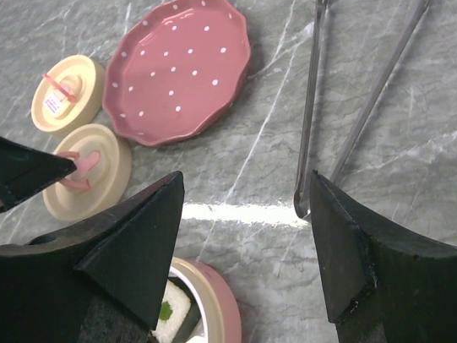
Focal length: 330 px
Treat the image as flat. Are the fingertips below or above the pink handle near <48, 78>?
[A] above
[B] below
[B]

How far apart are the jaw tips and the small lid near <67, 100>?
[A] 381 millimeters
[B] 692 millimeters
[A]

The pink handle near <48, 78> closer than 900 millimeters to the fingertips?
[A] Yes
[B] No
[A]

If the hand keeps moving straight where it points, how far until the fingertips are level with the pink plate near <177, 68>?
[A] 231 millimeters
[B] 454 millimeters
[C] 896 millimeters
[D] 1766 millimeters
[A]

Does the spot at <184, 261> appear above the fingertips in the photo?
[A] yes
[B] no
[B]

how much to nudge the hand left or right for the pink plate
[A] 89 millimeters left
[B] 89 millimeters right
[A]

